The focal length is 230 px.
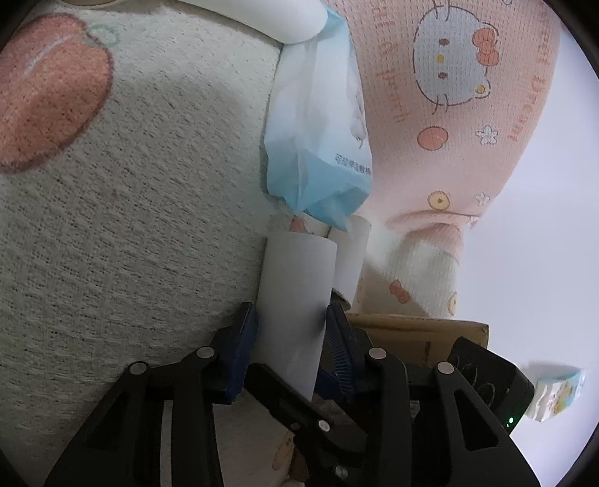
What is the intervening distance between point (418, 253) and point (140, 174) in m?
0.554

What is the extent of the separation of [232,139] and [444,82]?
319 millimetres

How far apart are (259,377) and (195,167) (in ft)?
0.343

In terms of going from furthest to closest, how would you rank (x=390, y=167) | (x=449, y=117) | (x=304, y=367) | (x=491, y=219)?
(x=491, y=219) > (x=390, y=167) > (x=449, y=117) > (x=304, y=367)

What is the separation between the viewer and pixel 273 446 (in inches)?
6.46

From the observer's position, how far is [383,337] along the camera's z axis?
0.710 feet

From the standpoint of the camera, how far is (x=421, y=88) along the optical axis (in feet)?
0.795

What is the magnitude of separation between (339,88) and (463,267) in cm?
64.0

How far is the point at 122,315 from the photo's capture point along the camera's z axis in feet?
0.209

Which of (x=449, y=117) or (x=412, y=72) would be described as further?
(x=449, y=117)

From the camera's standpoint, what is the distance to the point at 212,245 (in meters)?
0.107

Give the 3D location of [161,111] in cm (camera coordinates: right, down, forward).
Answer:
(-5.5, -5.4, 7.0)

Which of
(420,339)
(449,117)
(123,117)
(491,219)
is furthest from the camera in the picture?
(491,219)

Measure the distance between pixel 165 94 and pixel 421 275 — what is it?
55.2cm

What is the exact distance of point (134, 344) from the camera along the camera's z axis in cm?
6.7

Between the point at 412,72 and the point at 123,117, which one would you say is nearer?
the point at 123,117

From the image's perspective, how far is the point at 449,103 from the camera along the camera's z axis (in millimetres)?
259

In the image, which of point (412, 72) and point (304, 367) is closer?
point (304, 367)

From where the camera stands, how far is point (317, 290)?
121 mm

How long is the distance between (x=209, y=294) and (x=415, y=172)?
0.447 m

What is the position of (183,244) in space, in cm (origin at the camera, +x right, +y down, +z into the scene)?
(-4.9, 0.0, 9.1)

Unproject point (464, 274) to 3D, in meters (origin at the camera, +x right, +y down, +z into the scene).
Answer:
(0.473, 0.085, 0.544)

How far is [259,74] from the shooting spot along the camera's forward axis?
0.406 ft
